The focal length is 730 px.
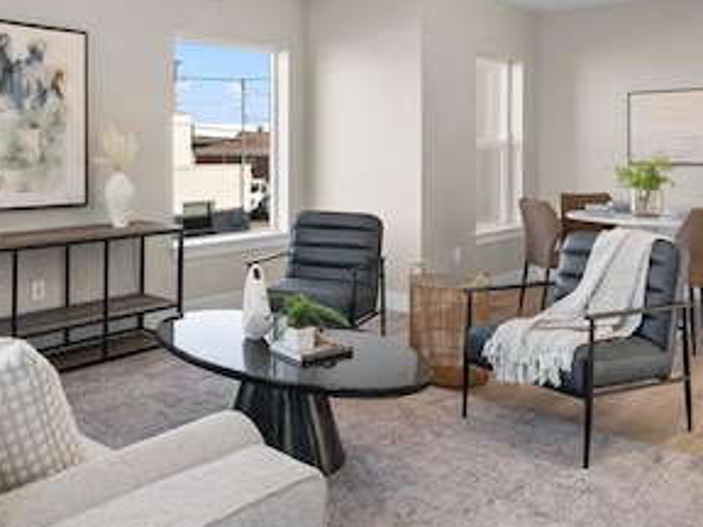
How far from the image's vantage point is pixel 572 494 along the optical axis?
9.54 ft

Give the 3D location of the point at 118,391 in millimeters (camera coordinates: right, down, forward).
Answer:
(-1217, 650, 3783)

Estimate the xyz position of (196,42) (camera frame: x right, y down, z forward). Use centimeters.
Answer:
(-113, -161, 506)

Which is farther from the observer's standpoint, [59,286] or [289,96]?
[289,96]

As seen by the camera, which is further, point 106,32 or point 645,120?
point 645,120

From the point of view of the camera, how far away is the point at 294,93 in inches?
230

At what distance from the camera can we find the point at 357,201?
5805 mm

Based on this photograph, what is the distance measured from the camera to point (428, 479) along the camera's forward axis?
2961 millimetres

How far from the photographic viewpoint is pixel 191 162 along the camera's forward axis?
523 cm

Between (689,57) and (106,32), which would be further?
(689,57)

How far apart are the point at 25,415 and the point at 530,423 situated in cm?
266

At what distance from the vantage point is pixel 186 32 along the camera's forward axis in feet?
16.0

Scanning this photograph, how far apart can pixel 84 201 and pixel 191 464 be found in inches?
130

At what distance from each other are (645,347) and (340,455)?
1382 millimetres

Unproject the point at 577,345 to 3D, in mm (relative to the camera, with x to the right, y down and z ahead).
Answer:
(897, 310, 3200)

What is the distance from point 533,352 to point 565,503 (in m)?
0.63

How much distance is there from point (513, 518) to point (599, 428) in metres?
1.03

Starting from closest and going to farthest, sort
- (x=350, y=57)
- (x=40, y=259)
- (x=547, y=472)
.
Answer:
(x=547, y=472), (x=40, y=259), (x=350, y=57)

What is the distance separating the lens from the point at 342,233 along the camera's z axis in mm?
4630

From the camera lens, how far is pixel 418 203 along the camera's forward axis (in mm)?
5478

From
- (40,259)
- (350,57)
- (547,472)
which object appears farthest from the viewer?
(350,57)

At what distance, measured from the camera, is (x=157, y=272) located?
191 inches

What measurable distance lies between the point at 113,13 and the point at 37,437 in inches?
145
